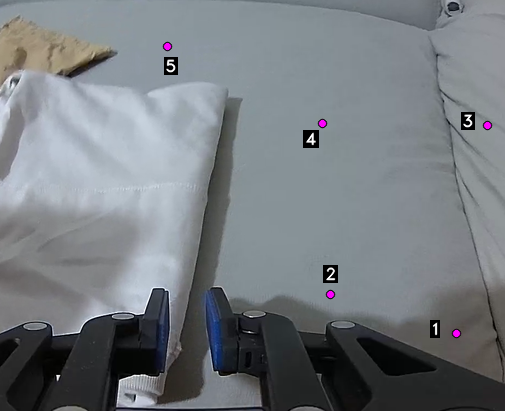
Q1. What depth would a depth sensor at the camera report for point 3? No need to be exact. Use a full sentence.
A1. The distance between the camera and point 3 comes out to 37 centimeters.

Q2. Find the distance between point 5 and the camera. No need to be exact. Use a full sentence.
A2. Judging by eye, point 5 is 47 centimeters from the camera.

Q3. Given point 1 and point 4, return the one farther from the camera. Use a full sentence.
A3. Comparing point 1 with point 4, the object at greater depth is point 4.

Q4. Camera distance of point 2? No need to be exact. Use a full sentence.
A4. Point 2 appears at a camera distance of 23 centimeters.

